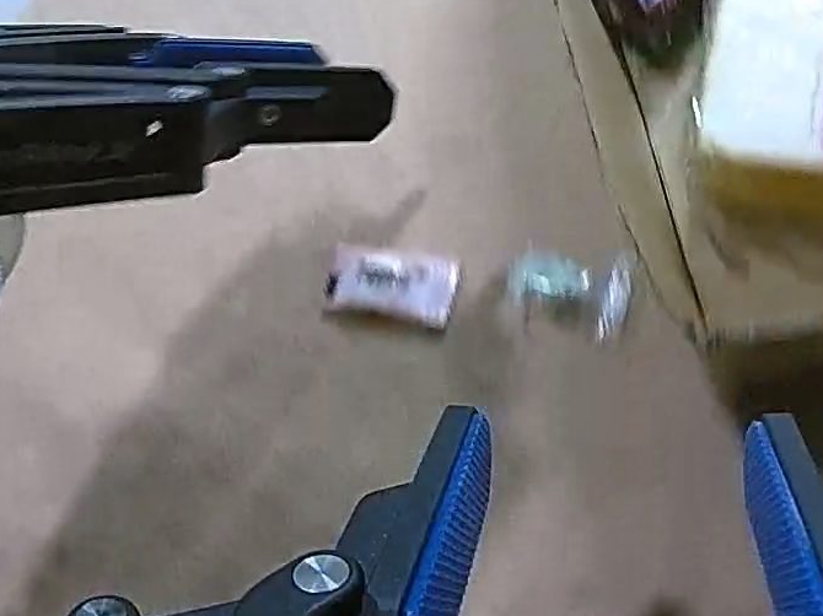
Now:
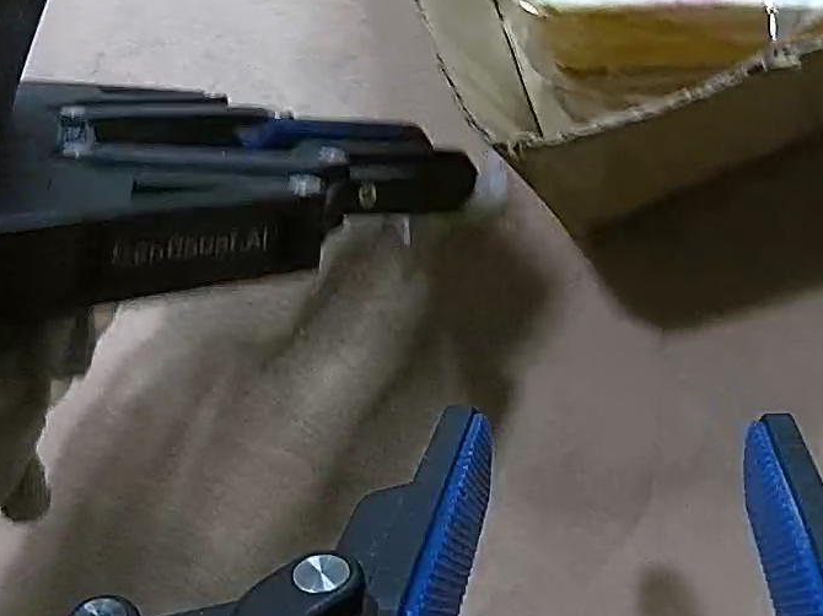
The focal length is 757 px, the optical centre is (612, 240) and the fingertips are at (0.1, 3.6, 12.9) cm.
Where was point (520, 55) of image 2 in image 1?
[666, 176]
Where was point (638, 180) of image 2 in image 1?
[802, 357]
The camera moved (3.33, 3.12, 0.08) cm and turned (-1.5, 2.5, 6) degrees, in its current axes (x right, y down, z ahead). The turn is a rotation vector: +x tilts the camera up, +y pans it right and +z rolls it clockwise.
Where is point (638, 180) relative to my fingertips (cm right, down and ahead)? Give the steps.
In image 1: (802, 357)
Lens distortion: small
With the camera's turn undone = (802, 357) rotated by (1.5, -2.5, -6) degrees = (777, 317)
Parallax in x = 777 - 638 = 139 px
Pixels from centre = 777 - 612 = 165 px
Depth = (focal length * move right - pixels from centre * move ahead) / parallax = (757 * 3.33 - 165 * 0.08) / 139 = (2520.81 - 13.2) / 139 = 2507.61 / 139 = 18.0 cm
Right of the camera = (x - centre x) * depth / focal length = (638 - 612) * 18.0 / 757 = 0.6 cm
Down from the camera = (y - centre y) * depth / focal length = (180 - 240) * 18.0 / 757 = -1.4 cm
From the fingertips = (right, down, depth) - fingertips = (0.6, -1.4, 18.0) - (0.1, 3.6, 12.9) = (0.5, -5.0, 5.1) cm
Is that point where the fingertips would close? no
